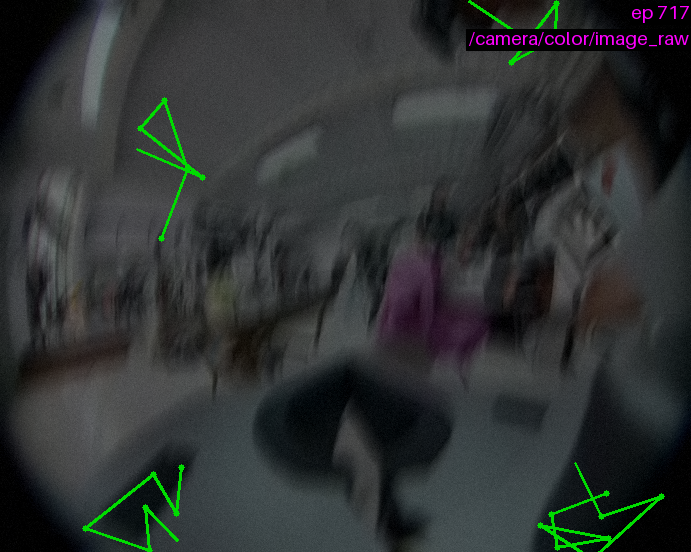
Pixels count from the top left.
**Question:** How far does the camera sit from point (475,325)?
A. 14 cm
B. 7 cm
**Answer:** A. 14 cm

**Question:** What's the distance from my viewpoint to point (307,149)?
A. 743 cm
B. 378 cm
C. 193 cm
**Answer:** C. 193 cm

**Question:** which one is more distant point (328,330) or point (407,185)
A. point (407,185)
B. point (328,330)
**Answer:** A. point (407,185)

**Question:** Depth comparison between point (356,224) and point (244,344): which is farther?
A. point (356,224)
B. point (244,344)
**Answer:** A. point (356,224)

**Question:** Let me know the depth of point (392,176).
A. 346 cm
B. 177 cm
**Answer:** A. 346 cm

